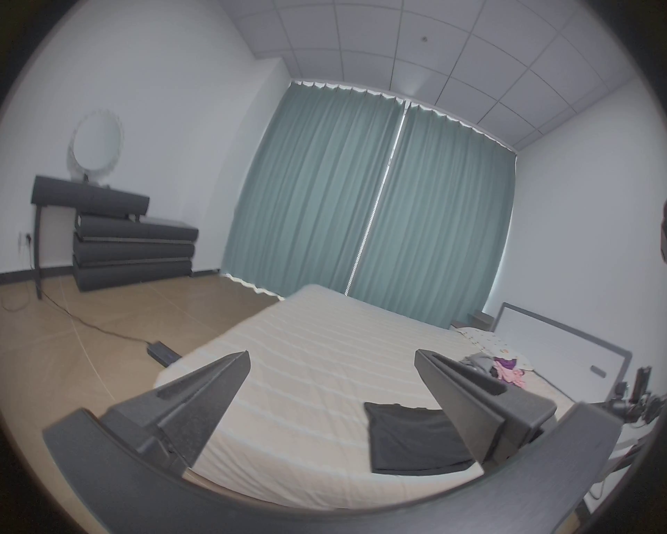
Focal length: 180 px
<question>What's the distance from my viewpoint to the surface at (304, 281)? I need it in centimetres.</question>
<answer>206.2 cm.</answer>
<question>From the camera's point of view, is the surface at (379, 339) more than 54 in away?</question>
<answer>No.</answer>
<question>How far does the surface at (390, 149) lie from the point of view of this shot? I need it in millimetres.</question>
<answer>1782 mm.</answer>
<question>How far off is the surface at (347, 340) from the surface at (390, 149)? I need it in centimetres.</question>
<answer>203.8 cm.</answer>
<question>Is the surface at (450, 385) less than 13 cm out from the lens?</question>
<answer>Yes.</answer>
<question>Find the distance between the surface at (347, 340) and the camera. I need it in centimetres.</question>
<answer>80.0 cm.</answer>
